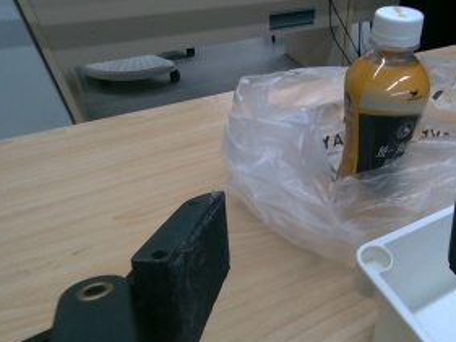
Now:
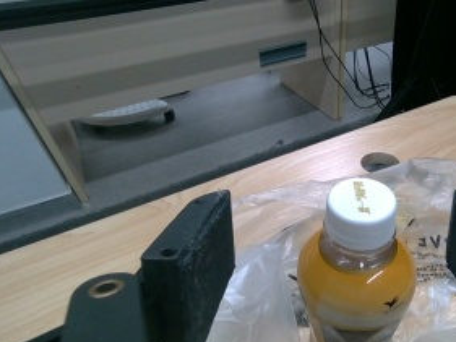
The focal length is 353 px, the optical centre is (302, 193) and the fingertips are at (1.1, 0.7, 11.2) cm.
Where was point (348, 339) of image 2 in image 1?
[378, 125]
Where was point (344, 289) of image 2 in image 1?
[382, 80]
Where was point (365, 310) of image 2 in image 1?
[395, 95]
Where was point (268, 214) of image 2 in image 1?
[305, 89]
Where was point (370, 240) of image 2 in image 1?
[406, 38]
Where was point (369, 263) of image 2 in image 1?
[400, 63]
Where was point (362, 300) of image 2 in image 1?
[393, 88]
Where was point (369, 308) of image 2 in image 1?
[397, 94]
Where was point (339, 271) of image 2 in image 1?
[379, 68]
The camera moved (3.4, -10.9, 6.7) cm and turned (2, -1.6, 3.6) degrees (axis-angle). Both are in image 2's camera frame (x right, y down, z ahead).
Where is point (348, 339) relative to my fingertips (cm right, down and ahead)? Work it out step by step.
In image 1: (378, 125)
Lens distortion: small
With the camera's turn undone = (378, 125) rotated by (-2, 1.6, -3.6) degrees = (384, 132)
Parallax in y = 132 - 339 = -207 px
Pixels from centre = 132 - 193 = -61 px
Depth = (focal length · move down - pixels from centre · move ahead) / parallax = (353 · (-10.9) - (-61) · 6.7) / (-207) = (-3847.7 - (-408.7)) / (-207) = -3439 / (-207) = 16.6 cm
Right of the camera = (x - centre x) · depth / focal length = (348 - 302) · 16.6 / 353 = 2.2 cm
Down from the camera = (y - centre y) · depth / focal length = (339 - 193) · 16.6 / 353 = 6.9 cm
Offset = (right, down, depth) - fingertips = (2.2, 6.9, 16.6) - (1.1, 0.7, 11.2) = (1.1, 6.2, 5.4) cm
Between the fingers? no
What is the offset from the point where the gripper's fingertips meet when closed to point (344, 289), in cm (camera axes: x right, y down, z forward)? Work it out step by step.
In image 1: (382, 80)
Lens distortion: small
With the camera's turn undone = (382, 80) rotated by (-2, 1.6, -3.6) degrees = (385, 88)
Parallax in y = 88 - 289 = -201 px
Pixels from centre = 88 - 193 = -105 px
Depth = (focal length · move down - pixels from centre · move ahead) / parallax = (353 · (-10.9) - (-105) · 6.7) / (-201) = (-3847.7 - (-703.5)) / (-201) = -3144.2 / (-201) = 15.6 cm
Right of the camera = (x - centre x) · depth / focal length = (344 - 302) · 15.6 / 353 = 1.9 cm
Down from the camera = (y - centre y) · depth / focal length = (289 - 193) · 15.6 / 353 = 4.2 cm
Offset = (right, down, depth) - fingertips = (1.9, 4.2, 15.6) - (1.1, 0.7, 11.2) = (0.8, 3.5, 4.4) cm
Between the fingers? no
